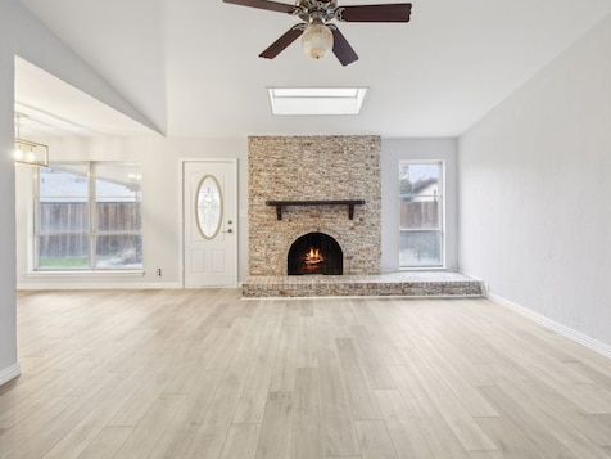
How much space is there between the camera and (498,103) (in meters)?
4.89

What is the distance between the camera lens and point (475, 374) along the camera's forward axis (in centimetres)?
280

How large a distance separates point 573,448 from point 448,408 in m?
0.65

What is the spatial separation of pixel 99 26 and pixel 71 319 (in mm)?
3218

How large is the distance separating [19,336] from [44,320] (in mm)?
553

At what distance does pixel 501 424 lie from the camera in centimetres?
212

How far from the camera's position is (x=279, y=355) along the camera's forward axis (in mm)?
3264

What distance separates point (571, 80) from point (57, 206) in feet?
24.3

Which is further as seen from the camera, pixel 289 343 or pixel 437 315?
pixel 437 315

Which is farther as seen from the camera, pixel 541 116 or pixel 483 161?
pixel 483 161

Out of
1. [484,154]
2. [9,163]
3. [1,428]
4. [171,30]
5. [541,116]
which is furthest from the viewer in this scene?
[484,154]

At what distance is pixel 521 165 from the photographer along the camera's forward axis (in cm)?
440

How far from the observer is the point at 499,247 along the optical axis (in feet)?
16.3

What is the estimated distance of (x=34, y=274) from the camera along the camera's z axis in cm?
616

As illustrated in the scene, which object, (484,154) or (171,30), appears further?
(484,154)

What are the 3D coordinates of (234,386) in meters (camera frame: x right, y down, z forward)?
(-0.50, 1.11, 2.69)

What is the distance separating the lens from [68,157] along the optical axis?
6226mm

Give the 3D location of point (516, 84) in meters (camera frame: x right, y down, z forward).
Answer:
(2.56, -1.76, 4.33)

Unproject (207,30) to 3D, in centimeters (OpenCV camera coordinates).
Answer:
(-91, -185, 343)

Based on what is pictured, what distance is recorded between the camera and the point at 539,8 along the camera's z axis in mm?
3069

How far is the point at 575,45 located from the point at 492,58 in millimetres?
731

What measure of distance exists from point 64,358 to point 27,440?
1322 mm

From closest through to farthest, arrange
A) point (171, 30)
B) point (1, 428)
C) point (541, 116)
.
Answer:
point (1, 428), point (171, 30), point (541, 116)
